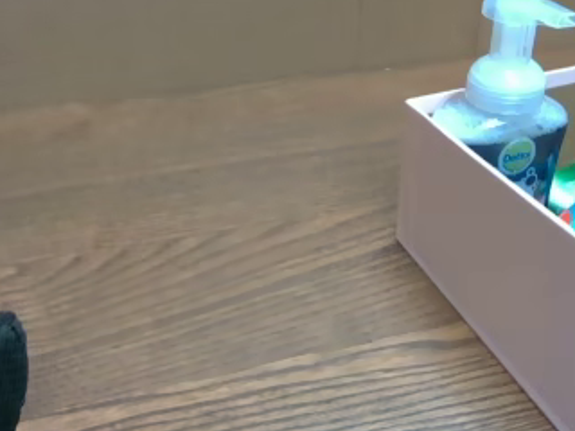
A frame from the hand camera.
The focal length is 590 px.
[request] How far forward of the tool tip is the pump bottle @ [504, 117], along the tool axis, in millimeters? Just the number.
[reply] 218
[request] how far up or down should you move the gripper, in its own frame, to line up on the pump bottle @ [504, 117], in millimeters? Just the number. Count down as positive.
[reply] 58
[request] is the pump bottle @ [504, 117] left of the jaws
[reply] no
